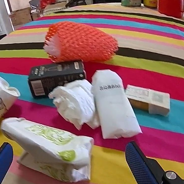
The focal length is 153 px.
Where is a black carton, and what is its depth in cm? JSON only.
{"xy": [56, 77], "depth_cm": 21.4}
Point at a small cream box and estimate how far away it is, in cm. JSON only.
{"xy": [148, 100], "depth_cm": 18.7}
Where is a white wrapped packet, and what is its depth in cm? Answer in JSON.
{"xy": [114, 103], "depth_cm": 17.1}
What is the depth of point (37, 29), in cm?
50.5
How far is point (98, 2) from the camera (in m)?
1.86
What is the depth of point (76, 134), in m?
0.19
